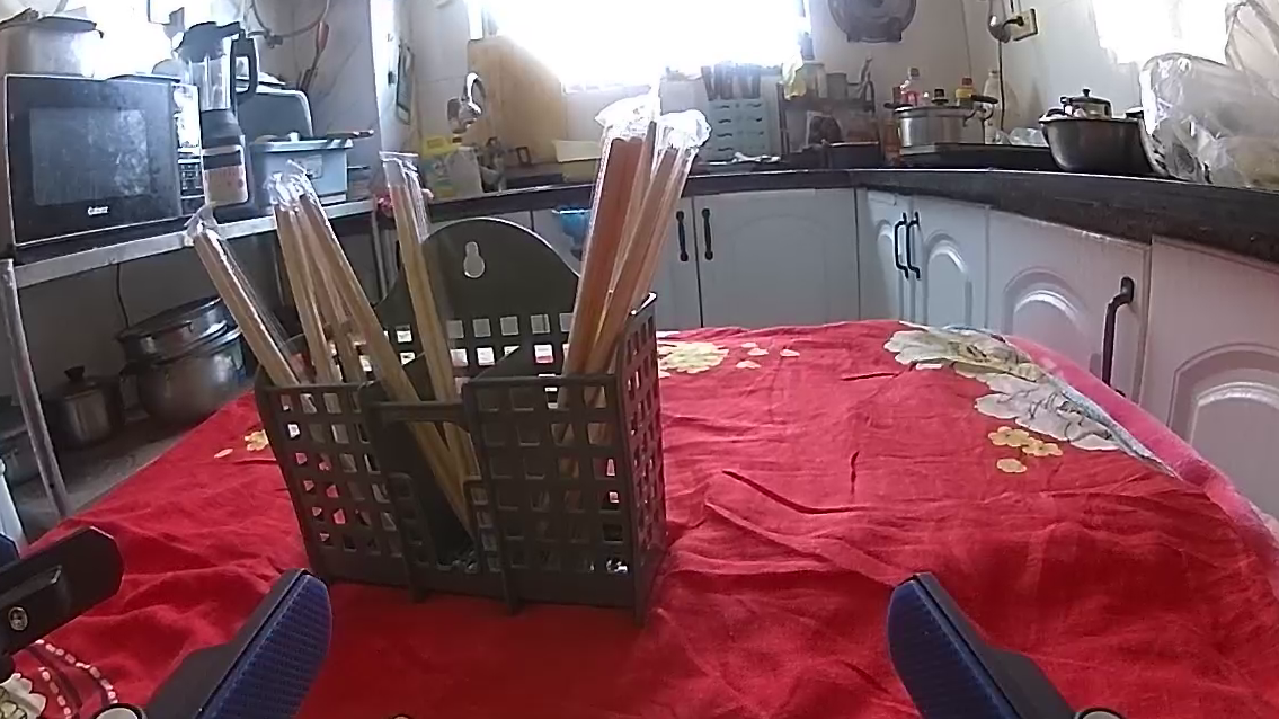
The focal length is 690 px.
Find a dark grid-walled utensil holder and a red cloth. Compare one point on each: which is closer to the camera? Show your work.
Dark grid-walled utensil holder: at (568, 490), depth ≈ 27.0 cm
Red cloth: at (831, 469), depth ≈ 36.8 cm
Depths: 27.0 < 36.8
Answer: dark grid-walled utensil holder
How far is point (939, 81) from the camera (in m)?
1.908
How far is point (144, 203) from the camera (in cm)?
95.5
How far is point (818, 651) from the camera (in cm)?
23.3
